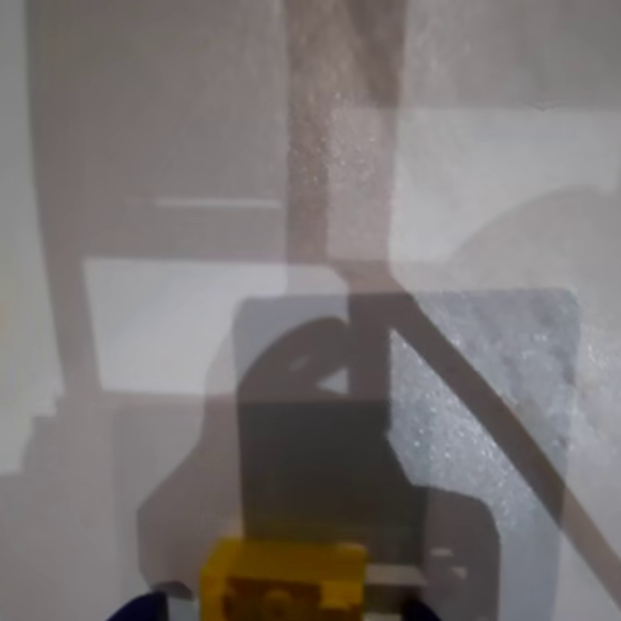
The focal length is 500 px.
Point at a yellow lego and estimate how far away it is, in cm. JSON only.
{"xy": [282, 604], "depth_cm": 7.8}
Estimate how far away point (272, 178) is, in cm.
7.3
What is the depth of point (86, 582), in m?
0.095
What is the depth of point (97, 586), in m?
0.095
